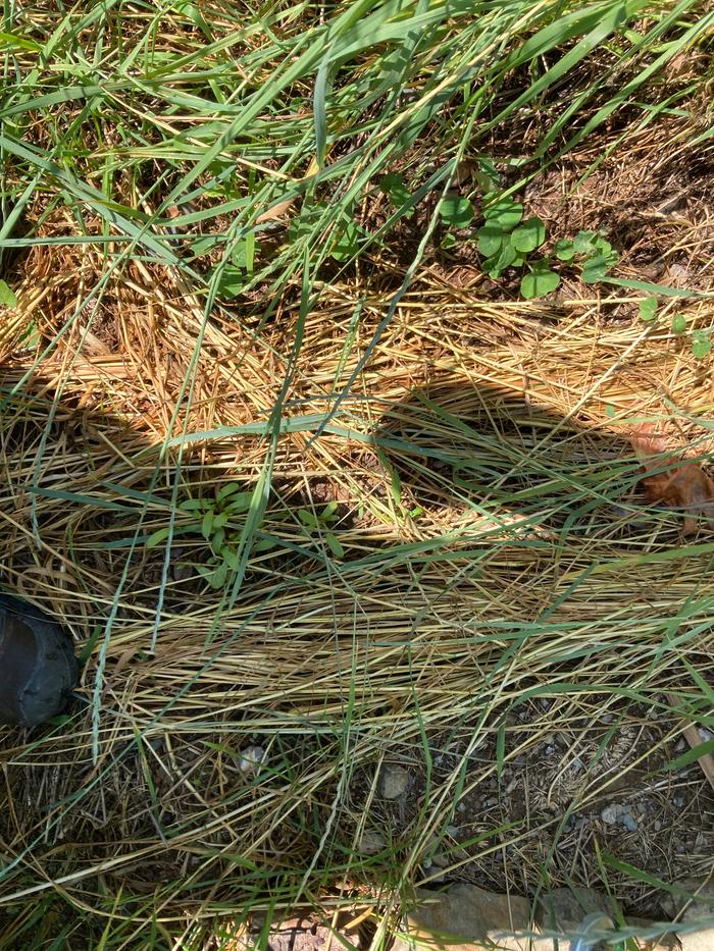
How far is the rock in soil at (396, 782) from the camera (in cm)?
61.7
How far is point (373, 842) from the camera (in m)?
0.610
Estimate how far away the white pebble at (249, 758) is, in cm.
61.7
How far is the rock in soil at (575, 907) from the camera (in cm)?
60.8
